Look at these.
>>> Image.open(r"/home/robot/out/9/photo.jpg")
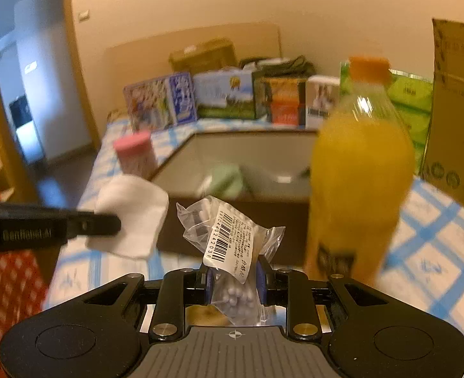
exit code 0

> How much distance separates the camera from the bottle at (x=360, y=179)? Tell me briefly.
I'd estimate 147 mm.
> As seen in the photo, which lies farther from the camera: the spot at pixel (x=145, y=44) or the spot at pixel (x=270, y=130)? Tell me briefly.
The spot at pixel (x=145, y=44), by depth.
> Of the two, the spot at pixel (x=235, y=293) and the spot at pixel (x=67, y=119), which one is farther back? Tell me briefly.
The spot at pixel (x=67, y=119) is the farther one.
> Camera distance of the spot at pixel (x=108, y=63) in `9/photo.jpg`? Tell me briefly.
I'd estimate 1398 mm.
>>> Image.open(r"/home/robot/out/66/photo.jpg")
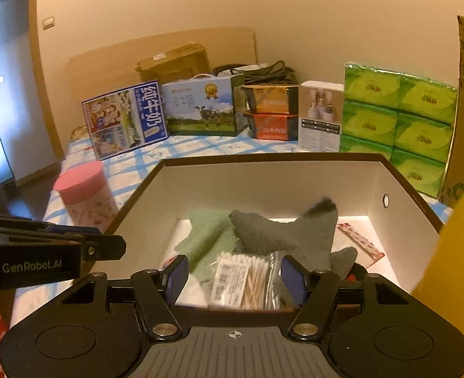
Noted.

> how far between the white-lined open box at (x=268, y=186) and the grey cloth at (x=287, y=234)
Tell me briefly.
roughly 99 mm
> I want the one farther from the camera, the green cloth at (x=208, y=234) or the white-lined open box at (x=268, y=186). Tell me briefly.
The white-lined open box is more distant.
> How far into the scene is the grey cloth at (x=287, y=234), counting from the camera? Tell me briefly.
The depth is 282 mm.
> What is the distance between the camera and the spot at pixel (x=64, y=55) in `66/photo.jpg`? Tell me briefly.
Approximately 1098 mm.
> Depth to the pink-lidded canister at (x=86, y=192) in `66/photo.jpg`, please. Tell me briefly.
Somewhere near 301 mm.
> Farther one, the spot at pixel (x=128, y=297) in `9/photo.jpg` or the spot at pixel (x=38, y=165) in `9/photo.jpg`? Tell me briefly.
The more distant is the spot at pixel (x=38, y=165) in `9/photo.jpg`.
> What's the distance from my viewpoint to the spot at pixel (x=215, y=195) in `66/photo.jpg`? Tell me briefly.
Depth: 378 mm.
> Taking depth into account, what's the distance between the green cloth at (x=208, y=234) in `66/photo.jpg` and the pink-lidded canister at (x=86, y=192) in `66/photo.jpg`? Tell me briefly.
~188 mm
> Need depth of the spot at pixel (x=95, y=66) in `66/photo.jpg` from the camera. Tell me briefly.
1205 mm or so.
